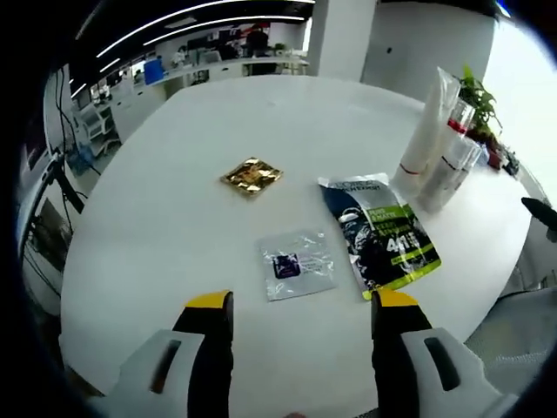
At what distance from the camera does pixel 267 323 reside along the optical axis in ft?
0.436

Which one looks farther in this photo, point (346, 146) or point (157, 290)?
point (346, 146)

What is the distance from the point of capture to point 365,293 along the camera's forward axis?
152 millimetres

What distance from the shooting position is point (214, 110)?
1.327ft

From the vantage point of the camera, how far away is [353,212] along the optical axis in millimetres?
208

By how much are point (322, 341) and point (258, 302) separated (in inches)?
2.55

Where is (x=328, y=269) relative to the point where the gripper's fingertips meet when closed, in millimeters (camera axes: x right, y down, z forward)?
(33, 2, 43)

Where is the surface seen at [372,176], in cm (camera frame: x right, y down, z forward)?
(11.6, -5.7, 26.0)

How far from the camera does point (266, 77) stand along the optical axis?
728 millimetres

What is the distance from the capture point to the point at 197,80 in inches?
126.85

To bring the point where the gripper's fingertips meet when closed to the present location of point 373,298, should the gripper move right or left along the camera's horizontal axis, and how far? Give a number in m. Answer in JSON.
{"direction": "right", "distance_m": 0.047}

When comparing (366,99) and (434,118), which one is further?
(366,99)

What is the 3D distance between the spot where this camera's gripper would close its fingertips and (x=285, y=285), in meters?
0.035

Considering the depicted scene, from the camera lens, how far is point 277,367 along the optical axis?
10.9cm

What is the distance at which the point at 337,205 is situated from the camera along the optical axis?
21.4cm

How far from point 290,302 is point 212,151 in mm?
263

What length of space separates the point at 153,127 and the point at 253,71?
304.9 centimetres

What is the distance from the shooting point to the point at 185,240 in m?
0.172

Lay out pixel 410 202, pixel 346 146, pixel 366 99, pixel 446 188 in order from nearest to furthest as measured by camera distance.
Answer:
pixel 446 188 < pixel 410 202 < pixel 346 146 < pixel 366 99

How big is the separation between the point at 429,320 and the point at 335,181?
21.1cm

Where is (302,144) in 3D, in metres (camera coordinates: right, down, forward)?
(0.010, -0.120, 0.302)

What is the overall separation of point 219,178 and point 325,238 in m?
0.161

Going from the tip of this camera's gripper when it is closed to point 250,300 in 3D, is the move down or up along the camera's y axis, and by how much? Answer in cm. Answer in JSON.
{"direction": "down", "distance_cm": 2.4}

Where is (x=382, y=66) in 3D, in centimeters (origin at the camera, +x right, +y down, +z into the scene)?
(142.2, -244.5, 206.9)

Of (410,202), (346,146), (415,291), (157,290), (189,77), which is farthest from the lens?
(189,77)

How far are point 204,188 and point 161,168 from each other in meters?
0.121

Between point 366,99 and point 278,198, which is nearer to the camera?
point 278,198
